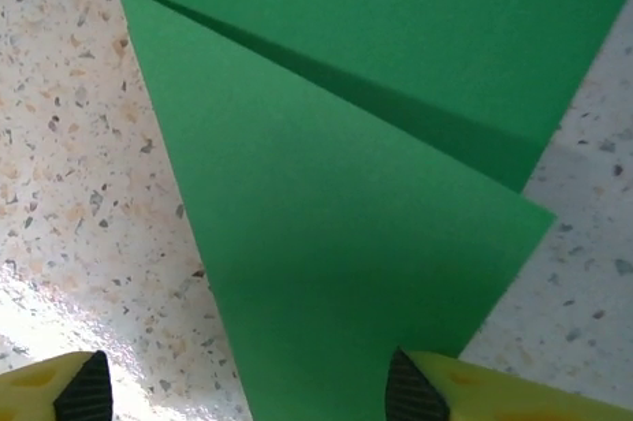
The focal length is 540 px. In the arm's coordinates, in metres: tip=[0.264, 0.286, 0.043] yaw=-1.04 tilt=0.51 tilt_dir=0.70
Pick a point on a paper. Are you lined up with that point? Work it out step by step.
Paper: pixel (349, 243)
Spot straight below the gripper: (258, 348)
Offset right in the picture ≈ 0.019 m
Offset up in the picture ≈ 0.022 m
Picture right, in the arm's axes = (cos(yaw), sin(yaw)) = (cos(-1.04), sin(-1.04)) = (0.506, -0.862)
Picture up, in the arm's axes = (-sin(yaw), cos(yaw)) = (0.862, 0.506)
Move = offset right * picture right + offset up * picture up = 0.019 * (0.506, -0.862) + 0.022 * (0.862, 0.506) = (0.029, -0.005) m
New position = tip + move = (0.264, 0.286) + (0.029, -0.005) = (0.293, 0.281) m
Length of the move = sqrt(0.029^2 + (-0.005)^2) = 0.029 m
Lined up (within 0.02 m)? 0.029 >= 0.02, so no
